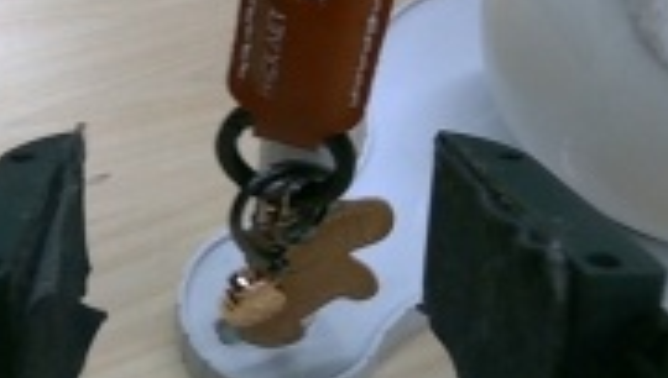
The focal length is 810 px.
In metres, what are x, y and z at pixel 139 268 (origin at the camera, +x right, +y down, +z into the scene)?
(-0.060, 0.024, 0.243)

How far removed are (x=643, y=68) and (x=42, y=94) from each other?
19.9 centimetres

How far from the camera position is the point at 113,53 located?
12.11 inches

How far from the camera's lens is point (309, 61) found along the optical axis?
0.452 ft

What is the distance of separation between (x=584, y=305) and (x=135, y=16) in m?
0.28

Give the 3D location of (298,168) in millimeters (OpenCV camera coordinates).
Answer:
(-7, -4, 158)

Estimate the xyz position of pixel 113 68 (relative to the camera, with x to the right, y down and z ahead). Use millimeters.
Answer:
(-86, -47, 302)

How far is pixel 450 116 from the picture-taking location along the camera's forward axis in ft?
0.95

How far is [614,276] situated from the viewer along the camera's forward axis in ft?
0.25

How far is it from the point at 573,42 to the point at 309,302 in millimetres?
93

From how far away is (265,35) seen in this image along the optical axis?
0.14 m

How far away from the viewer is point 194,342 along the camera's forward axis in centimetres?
21.5

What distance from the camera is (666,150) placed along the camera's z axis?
21.0 cm

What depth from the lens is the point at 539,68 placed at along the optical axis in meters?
0.23

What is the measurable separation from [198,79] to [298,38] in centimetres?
17.7

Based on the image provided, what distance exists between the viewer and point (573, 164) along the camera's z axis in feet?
0.76

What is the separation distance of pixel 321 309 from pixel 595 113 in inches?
3.45
